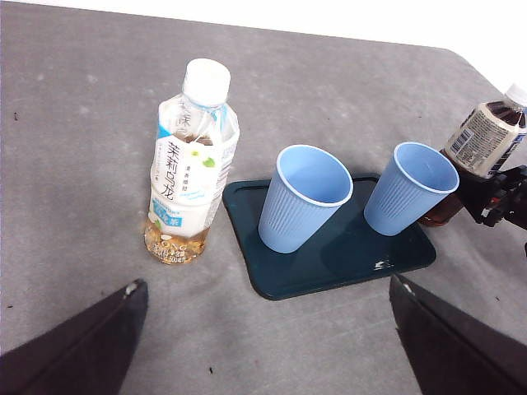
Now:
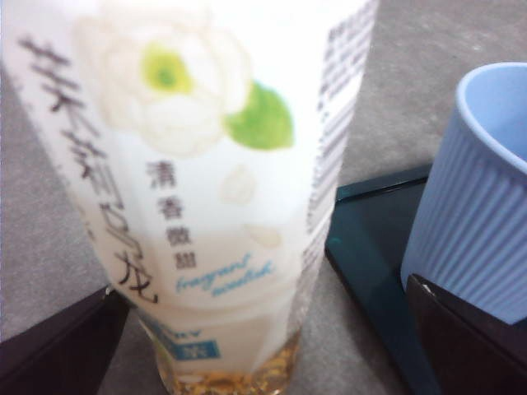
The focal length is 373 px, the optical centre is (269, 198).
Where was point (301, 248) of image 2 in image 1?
[213, 192]
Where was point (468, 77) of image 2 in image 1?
[283, 150]
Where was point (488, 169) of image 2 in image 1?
[279, 182]
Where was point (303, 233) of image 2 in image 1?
[214, 188]
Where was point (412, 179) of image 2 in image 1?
hidden
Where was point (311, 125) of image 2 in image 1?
[219, 164]
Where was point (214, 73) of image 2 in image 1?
[202, 154]
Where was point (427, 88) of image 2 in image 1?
[305, 135]
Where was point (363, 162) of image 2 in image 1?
[257, 171]
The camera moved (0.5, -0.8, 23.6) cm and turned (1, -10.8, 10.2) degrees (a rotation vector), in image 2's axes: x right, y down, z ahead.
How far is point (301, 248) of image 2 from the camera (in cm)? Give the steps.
In image 1: (213, 192)
Lens distortion: small
Corrected for the turn = (213, 192) rotated by (-1, 10.8, -10.2) degrees = (284, 202)
Parallax in y = 202 − 248 = -46 px
Pixels from centre = 202 − 198 = 4 px
Depth = (focal length × move down − pixels from centre × move ahead) / parallax = (373 × (-0.8) − 4 × 23.6) / (-46) = (-298.4 − 94.4) / (-46) = -392.8 / (-46) = 8.5 cm
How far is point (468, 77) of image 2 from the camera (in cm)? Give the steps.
In image 1: (283, 150)
Lens distortion: small
Corrected for the turn = (283, 150) rotated by (-1, 10.8, -10.2) degrees = (346, 147)
Parallax in x = 346 − 468 = -122 px
Pixels from centre = 346 − 269 = 77 px
Depth = (focal length × move right − pixels from centre × move ahead) / parallax = (373 × 0.5 − 77 × 23.6) / (-122) = (186.5 − 1817.2) / (-122) = -1630.7 / (-122) = 13.4 cm
